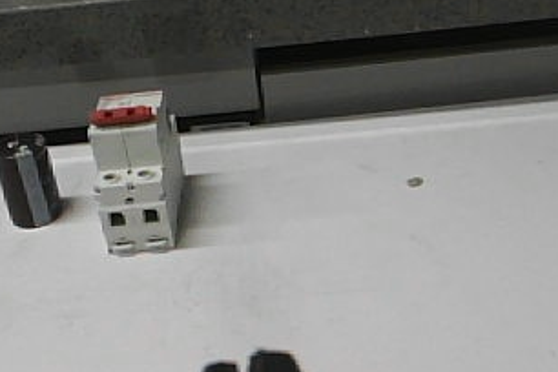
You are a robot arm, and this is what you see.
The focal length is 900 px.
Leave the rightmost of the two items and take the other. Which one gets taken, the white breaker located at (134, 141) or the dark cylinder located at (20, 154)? the dark cylinder
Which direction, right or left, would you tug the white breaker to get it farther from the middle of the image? left
